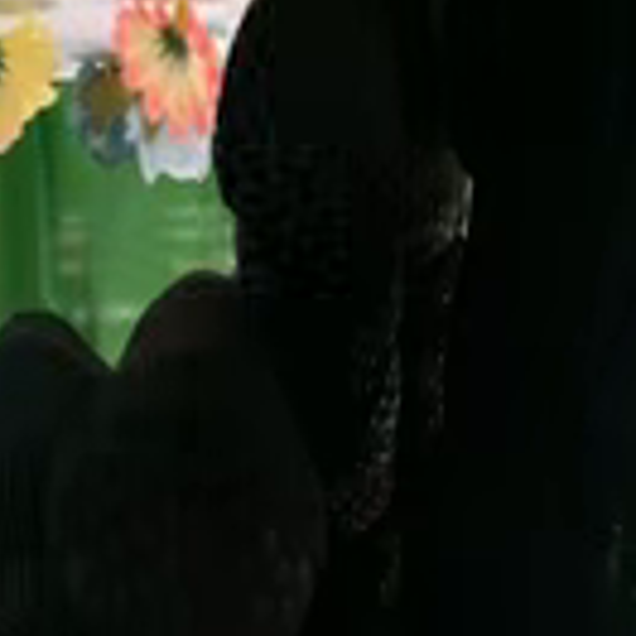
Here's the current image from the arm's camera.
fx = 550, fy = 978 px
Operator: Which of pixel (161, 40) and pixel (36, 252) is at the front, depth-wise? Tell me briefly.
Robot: That would be pixel (161, 40).
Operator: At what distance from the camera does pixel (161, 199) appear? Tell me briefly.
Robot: I'd say 1.32 meters.
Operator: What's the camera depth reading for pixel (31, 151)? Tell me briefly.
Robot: About 1.29 meters.
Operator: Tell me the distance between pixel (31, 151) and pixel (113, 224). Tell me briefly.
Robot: The distance is about 0.22 meters.
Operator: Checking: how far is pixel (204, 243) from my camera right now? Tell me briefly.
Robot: Roughly 1.35 meters.
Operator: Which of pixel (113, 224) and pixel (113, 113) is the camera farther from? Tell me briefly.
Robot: Pixel (113, 224).
